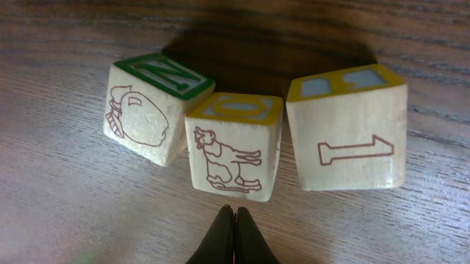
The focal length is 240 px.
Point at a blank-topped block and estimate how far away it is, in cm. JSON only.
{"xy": [346, 103], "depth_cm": 6.2}
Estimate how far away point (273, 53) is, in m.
0.091
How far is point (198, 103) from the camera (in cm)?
8.7
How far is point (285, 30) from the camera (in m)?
0.086
